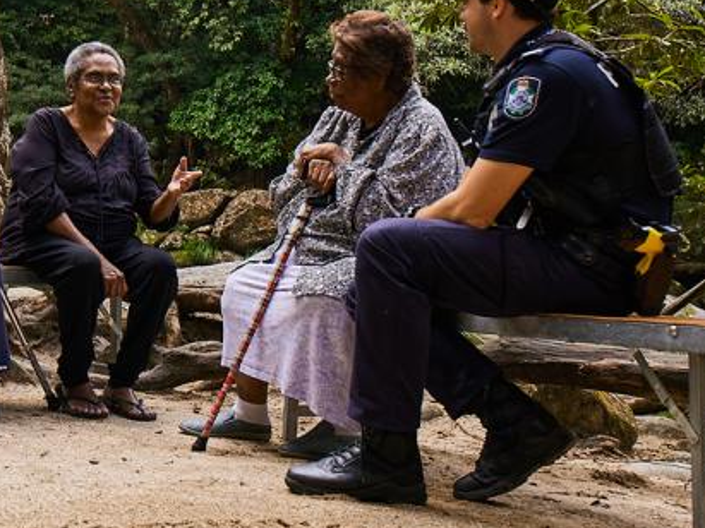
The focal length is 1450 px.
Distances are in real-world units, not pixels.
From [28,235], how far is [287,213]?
129 cm

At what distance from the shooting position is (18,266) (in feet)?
19.8

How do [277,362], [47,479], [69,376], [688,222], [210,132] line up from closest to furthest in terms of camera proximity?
[47,479]
[277,362]
[69,376]
[688,222]
[210,132]

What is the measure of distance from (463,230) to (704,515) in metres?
0.93

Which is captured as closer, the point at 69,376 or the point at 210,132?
the point at 69,376

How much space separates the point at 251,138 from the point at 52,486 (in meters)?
21.4

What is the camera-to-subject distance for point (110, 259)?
20.4 ft

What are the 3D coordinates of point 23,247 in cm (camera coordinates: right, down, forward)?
(-138, -7, 602)

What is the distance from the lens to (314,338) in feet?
15.9

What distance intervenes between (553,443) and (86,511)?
1.40 metres

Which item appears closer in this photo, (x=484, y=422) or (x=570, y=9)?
(x=484, y=422)

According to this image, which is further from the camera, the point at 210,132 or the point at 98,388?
the point at 210,132

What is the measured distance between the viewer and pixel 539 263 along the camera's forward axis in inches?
160

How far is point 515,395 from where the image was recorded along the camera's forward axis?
433cm

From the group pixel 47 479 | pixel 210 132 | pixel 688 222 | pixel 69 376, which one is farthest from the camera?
pixel 210 132

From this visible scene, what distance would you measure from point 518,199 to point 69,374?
2.49 m

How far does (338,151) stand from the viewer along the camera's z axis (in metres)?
5.11

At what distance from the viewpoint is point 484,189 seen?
3969 mm

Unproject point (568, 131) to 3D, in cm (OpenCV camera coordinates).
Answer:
(55, -35, 390)

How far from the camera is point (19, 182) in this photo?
6.02 meters

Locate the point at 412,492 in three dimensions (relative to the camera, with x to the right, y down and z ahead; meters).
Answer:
(0.16, 0.63, 4.15)

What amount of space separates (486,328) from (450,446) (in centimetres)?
163

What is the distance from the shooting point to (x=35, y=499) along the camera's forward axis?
3784 mm
